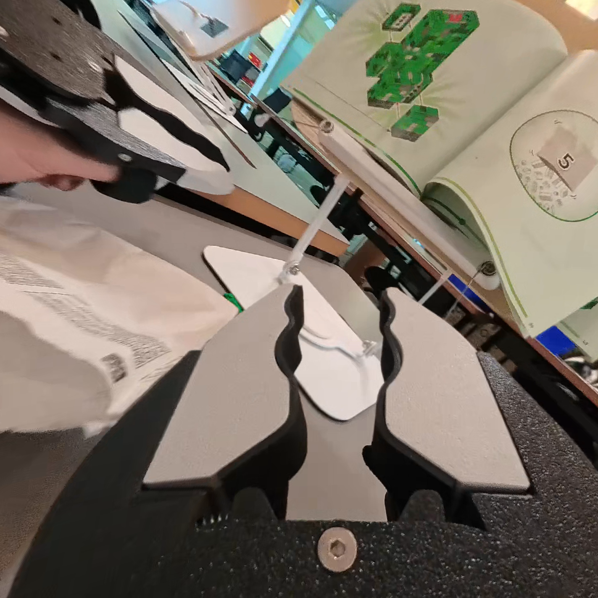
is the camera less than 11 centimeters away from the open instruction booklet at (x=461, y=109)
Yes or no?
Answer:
No
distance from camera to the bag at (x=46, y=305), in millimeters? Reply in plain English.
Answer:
The camera sees the bag at (x=46, y=305) at a depth of 142 millimeters.
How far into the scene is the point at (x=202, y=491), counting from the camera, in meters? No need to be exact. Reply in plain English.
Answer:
In this image, the depth of the point at (x=202, y=491) is roughly 0.06 meters.
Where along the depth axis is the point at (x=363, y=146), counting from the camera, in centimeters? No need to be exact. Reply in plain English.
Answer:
The camera sees the point at (x=363, y=146) at a depth of 30 centimeters.
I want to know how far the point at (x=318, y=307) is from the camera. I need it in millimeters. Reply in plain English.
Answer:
The camera sees the point at (x=318, y=307) at a depth of 419 millimeters.
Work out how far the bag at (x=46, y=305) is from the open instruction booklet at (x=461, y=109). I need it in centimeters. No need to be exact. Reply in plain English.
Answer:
The distance of the bag at (x=46, y=305) from the open instruction booklet at (x=461, y=109) is about 31 centimeters.
